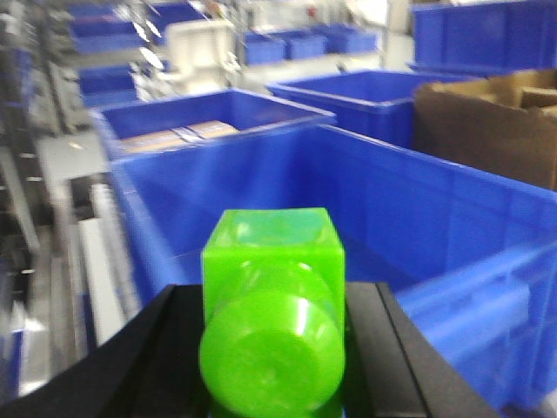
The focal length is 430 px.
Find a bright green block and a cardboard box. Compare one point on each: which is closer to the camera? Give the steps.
Bright green block: at (271, 354), depth: about 7.8 cm
Cardboard box: at (493, 125), depth: about 61.8 cm
Compare the depths: 7.8 < 61.8
Closer to the camera: bright green block
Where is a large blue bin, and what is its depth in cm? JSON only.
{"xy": [459, 237], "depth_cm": 45.1}
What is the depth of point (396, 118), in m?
0.754
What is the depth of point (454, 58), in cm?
106.7
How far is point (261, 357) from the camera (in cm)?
7.8
